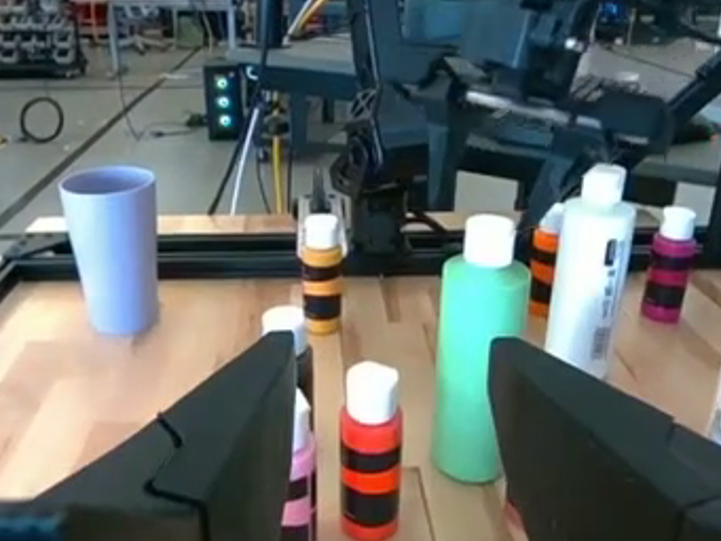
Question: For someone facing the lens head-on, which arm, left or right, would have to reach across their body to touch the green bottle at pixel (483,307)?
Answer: Right.

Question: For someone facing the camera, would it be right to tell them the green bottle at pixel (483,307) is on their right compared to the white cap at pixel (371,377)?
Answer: No.

